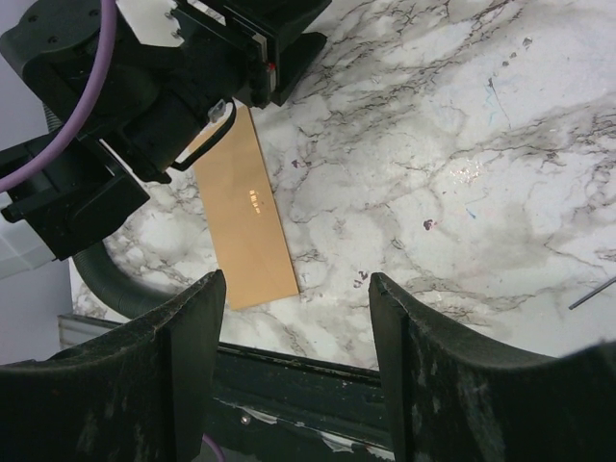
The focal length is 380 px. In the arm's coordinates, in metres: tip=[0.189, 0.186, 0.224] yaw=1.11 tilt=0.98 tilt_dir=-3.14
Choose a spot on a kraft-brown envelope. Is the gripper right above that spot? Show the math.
Kraft-brown envelope: pixel (251, 249)
Spot straight below the gripper: (443, 248)
Offset right in the picture ≈ -0.214 m
Offset up in the picture ≈ -0.007 m
Picture right, in the arm's axes = (cos(yaw), sin(yaw)) = (cos(1.11), sin(1.11)) = (0.445, 0.896)
Picture up, in the arm's axes = (-sin(yaw), cos(yaw)) = (-0.896, 0.445)
Move = offset right × picture right + offset up × picture up = -0.214 × (0.445, 0.896) + (-0.007) × (-0.896, 0.445) = (-0.089, -0.195) m
Goal = tip + move = (0.189, 0.186) + (-0.089, -0.195) = (0.100, -0.009) m
Distance to move = √((-0.089)² + (-0.195)²) = 0.214 m
Lined up (within 0.02 m)? 0.214 ≥ 0.02, so no
